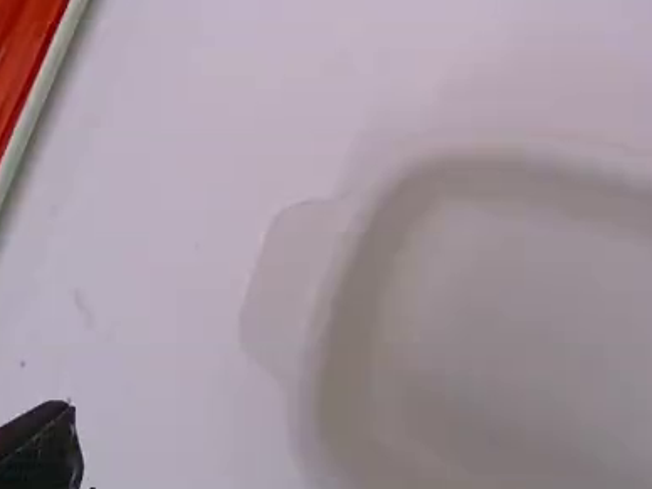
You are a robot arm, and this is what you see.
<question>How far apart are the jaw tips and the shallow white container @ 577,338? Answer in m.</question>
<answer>around 0.170 m</answer>
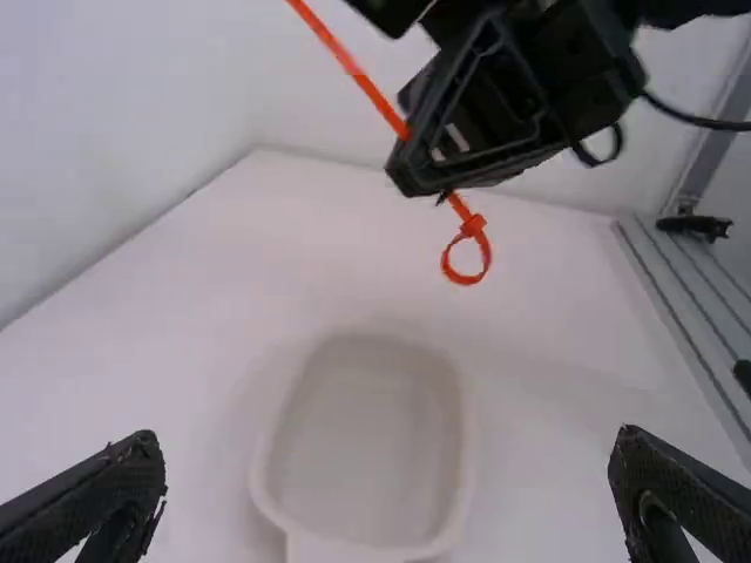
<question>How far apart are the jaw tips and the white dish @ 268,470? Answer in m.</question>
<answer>around 0.234 m</answer>
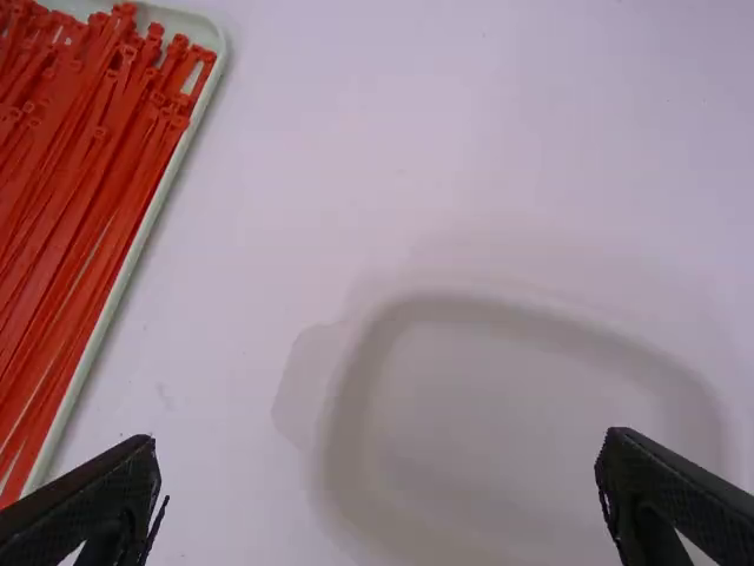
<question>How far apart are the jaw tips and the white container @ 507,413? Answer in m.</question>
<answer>around 0.176 m</answer>
